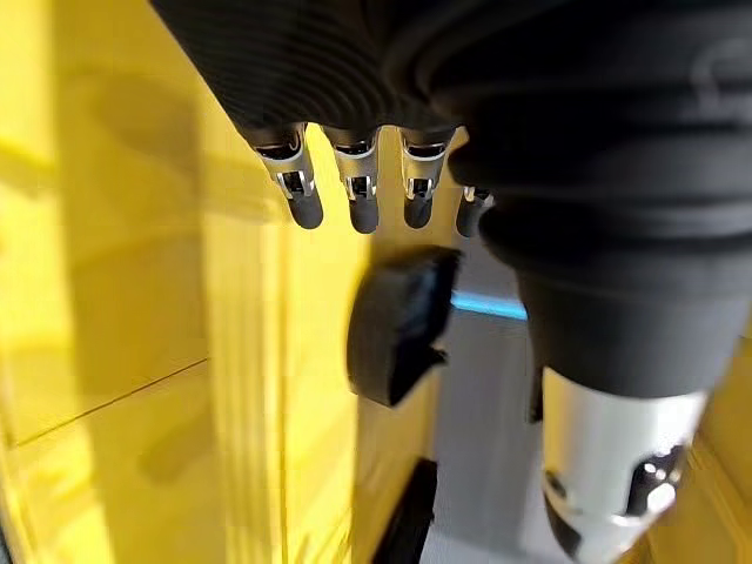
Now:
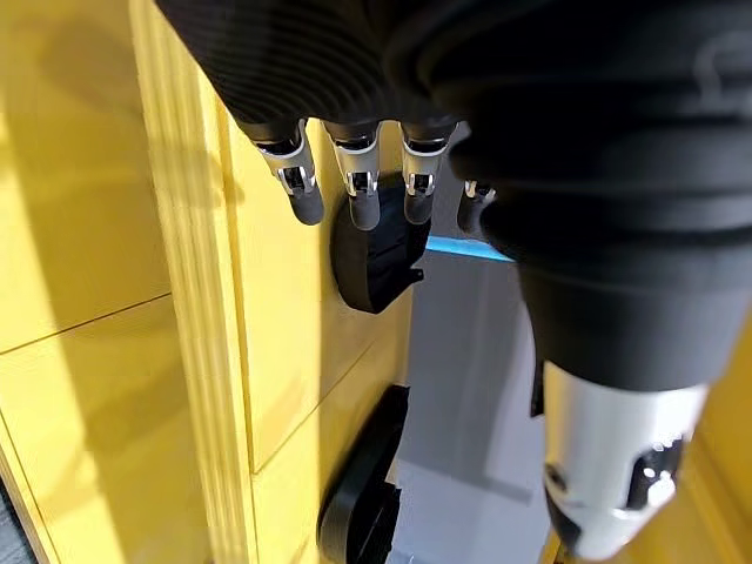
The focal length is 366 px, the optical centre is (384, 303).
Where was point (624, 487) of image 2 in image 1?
on the gripper
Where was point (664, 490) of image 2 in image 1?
on the gripper
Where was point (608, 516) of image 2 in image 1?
on the gripper
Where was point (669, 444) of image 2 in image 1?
on the gripper
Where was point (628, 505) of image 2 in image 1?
on the gripper
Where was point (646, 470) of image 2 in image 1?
on the gripper
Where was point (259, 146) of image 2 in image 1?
on the gripper
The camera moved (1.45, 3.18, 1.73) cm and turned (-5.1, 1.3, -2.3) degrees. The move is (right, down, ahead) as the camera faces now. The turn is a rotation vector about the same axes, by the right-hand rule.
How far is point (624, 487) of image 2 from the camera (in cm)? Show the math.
In image 1: it moves with the camera, so can't triangulate
Depth ≈ 6.5 cm
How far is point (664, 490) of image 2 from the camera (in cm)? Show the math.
In image 1: it moves with the camera, so can't triangulate
Depth ≈ 6.5 cm
